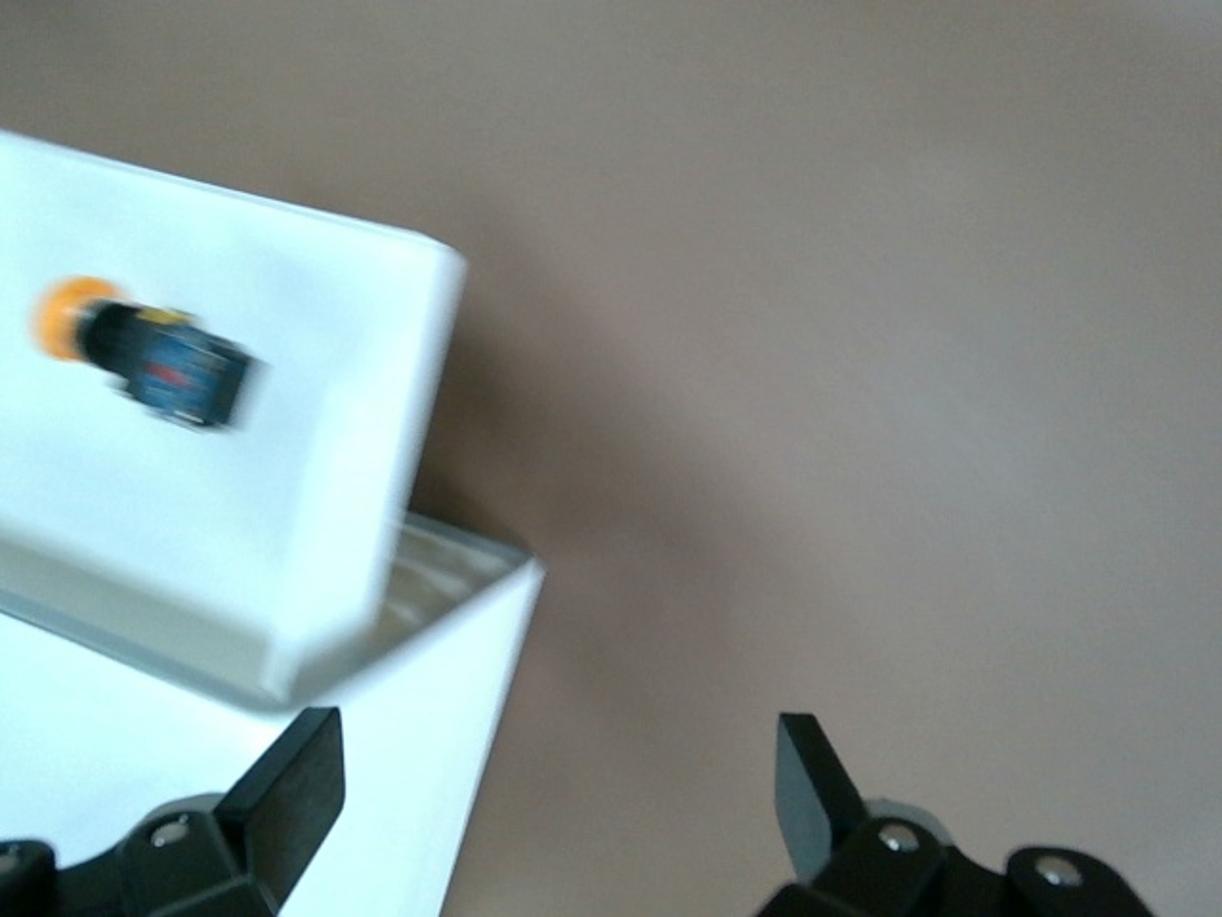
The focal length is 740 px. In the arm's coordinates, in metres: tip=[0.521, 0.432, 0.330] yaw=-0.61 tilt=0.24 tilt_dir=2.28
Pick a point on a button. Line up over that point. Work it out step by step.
Button: at (142, 354)
Going straight down, the gripper lands at: (711, 522)
Offset right in the image ≈ -0.207 m
Offset up in the image ≈ 0.098 m
Image right, in the arm's axes = (cos(yaw), sin(yaw)) = (cos(-0.61), sin(-0.61)) = (0.820, -0.573)
Image up, in the arm's axes = (-sin(yaw), cos(yaw)) = (0.573, 0.820)
Move = offset right · image right + offset up · image up = -0.207 · (0.820, -0.573) + 0.098 · (0.573, 0.820) = (-0.114, 0.199) m
New position = tip + move = (0.521, 0.432) + (-0.114, 0.199) = (0.407, 0.631) m
Length of the move = √((-0.114)² + 0.199²) = 0.229 m
Lined up to begin with (within 0.02 m)? 0.229 ≥ 0.02, so no
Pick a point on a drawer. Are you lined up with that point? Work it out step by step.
Drawer: at (363, 499)
Going straight down, the gripper lands at: (711, 522)
Offset right in the image ≈ -0.131 m
Offset up in the image ≈ 0.035 m
Image right, in the arm's axes = (cos(yaw), sin(yaw)) = (cos(-0.61), sin(-0.61)) = (0.820, -0.573)
Image up, in the arm's axes = (-sin(yaw), cos(yaw)) = (0.573, 0.820)
Move = offset right · image right + offset up · image up = -0.131 · (0.820, -0.573) + 0.035 · (0.573, 0.820) = (-0.087, 0.104) m
New position = tip + move = (0.521, 0.432) + (-0.087, 0.104) = (0.434, 0.536) m
Length of the move = √((-0.087)² + 0.104²) = 0.136 m
Lined up (within 0.02 m)? 0.136 ≥ 0.02, so no
